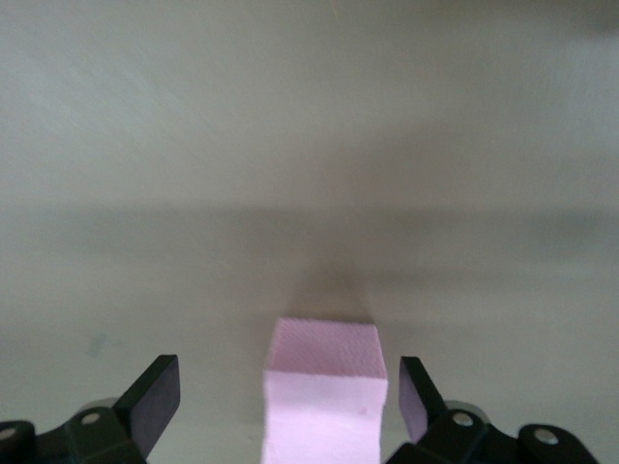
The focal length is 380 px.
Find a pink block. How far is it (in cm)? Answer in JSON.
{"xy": [325, 387], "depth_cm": 17.9}
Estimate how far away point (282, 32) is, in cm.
19.8
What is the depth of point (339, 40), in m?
0.197
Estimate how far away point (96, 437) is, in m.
0.095
